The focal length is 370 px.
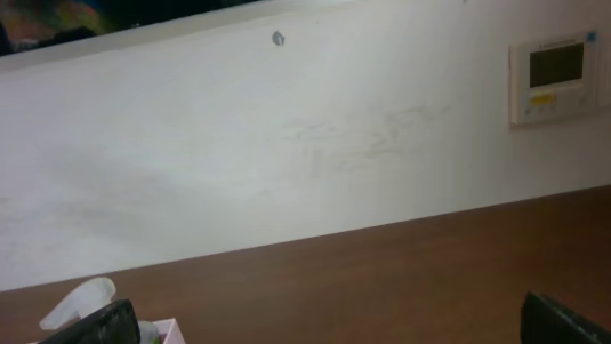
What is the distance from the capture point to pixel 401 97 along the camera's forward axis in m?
0.58

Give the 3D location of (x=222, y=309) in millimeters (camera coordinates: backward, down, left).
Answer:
(-513, 191, 116)

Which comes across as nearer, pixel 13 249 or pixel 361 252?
pixel 361 252

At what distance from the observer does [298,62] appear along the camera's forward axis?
0.57 m

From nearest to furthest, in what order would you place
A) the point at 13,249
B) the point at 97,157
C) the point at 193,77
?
the point at 193,77, the point at 97,157, the point at 13,249

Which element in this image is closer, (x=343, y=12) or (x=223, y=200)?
(x=343, y=12)

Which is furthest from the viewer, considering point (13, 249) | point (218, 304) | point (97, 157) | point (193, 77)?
point (13, 249)

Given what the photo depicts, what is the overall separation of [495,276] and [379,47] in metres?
0.36

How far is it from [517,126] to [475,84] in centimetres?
10.3

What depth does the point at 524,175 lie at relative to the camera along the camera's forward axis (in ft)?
2.03

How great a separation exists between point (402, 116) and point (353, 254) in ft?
0.77

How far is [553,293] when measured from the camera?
41.1cm

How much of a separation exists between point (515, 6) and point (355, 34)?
23.4cm

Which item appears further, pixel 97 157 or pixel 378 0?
pixel 97 157

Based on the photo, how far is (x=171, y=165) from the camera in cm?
62.2

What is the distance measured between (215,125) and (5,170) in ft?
1.20

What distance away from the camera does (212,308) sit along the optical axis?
1.706 ft

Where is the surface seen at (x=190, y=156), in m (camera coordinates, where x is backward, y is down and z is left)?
(-0.617, -0.026, 0.189)

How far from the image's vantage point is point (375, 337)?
40.5cm

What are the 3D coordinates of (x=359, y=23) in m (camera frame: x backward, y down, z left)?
(-0.550, -0.219, -0.080)

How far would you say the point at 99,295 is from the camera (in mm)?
294

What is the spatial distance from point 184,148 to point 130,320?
55.4cm

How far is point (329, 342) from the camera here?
413mm
